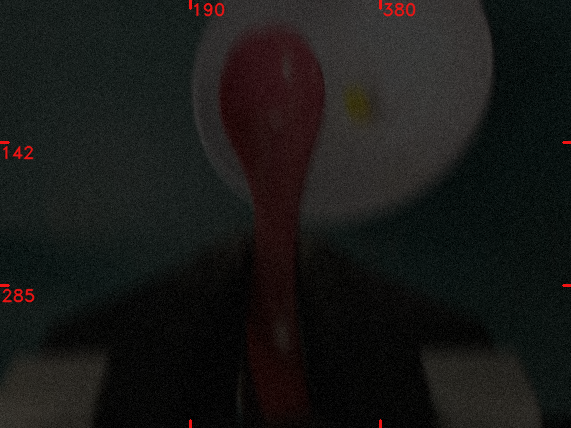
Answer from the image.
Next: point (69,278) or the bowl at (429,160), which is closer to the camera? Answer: the bowl at (429,160)
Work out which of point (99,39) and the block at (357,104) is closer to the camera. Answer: the block at (357,104)
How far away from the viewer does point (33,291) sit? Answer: 15.8 inches
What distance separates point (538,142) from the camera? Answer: 12.5 inches
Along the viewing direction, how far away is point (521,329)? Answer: 12.0 inches
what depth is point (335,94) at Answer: 13.6 inches
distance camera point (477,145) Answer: 12.9 inches
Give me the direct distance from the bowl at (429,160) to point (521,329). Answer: 4.1 inches
